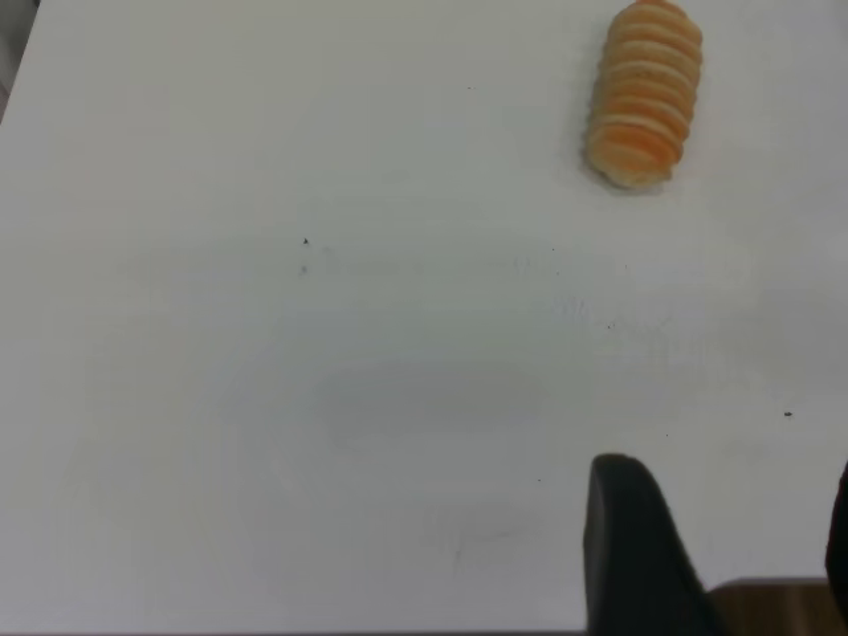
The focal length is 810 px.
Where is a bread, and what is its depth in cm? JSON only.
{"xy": [643, 105], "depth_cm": 50.3}
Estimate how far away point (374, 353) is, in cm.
47.0
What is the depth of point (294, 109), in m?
0.55
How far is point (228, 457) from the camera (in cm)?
44.1
